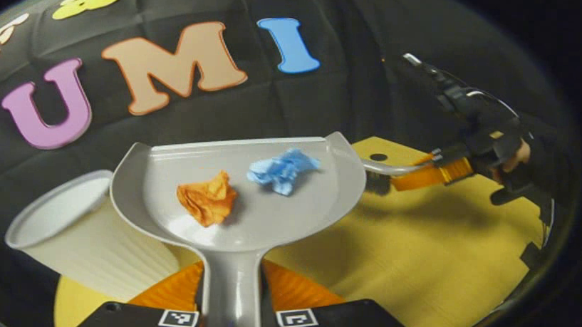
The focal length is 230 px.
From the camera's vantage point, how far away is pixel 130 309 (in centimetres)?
5.4

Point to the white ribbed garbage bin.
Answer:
(88, 242)

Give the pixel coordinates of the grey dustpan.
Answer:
(281, 217)

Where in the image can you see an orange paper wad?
(207,198)

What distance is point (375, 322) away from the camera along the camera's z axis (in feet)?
0.203

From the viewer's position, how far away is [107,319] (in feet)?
0.139

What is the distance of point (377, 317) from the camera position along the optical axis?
65 millimetres

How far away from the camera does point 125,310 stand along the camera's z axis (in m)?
0.051

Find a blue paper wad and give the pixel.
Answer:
(283,169)

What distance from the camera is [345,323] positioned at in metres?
0.062
